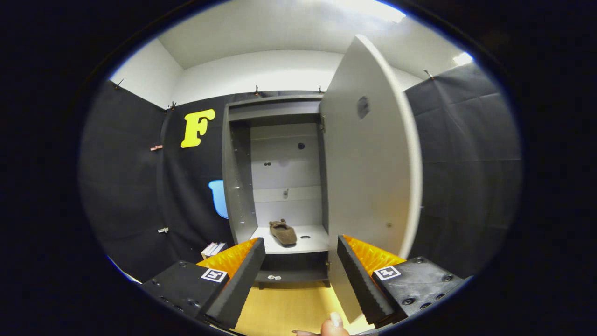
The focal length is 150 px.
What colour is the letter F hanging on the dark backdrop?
The letter F is yellow.
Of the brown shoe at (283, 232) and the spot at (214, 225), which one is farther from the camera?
The spot at (214, 225), by depth.
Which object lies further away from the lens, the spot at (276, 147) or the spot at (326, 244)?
I'd go with the spot at (276, 147).
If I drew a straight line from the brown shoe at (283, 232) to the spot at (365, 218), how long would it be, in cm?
About 37.2 cm.
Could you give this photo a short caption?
Shoe in an open cabinet
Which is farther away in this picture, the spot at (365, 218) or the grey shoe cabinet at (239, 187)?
It would be the grey shoe cabinet at (239, 187).
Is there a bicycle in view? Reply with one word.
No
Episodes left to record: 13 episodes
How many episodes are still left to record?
13 episodes
